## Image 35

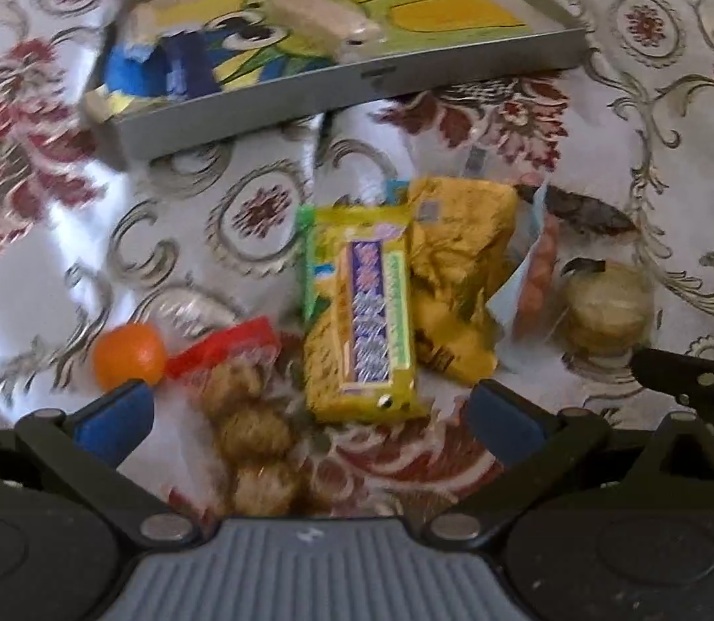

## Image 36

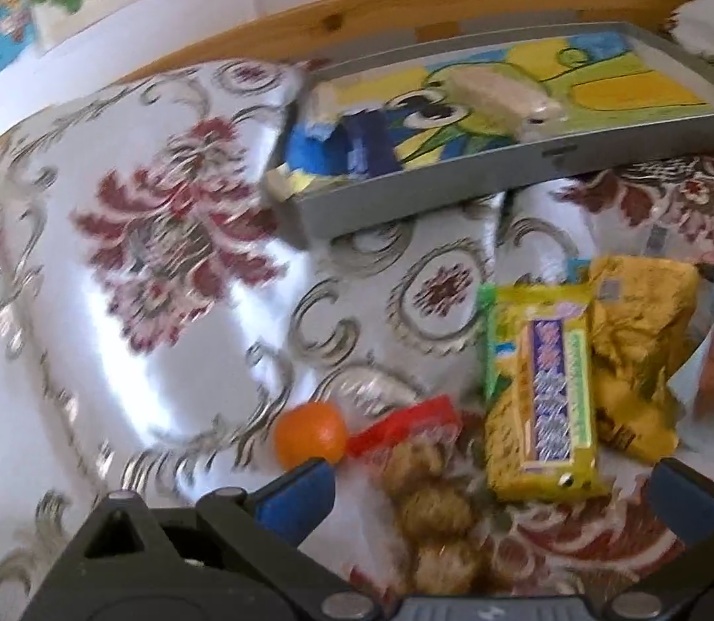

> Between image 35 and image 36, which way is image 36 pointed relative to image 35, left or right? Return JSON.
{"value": "left"}
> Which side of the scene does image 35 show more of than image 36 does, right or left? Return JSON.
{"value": "right"}
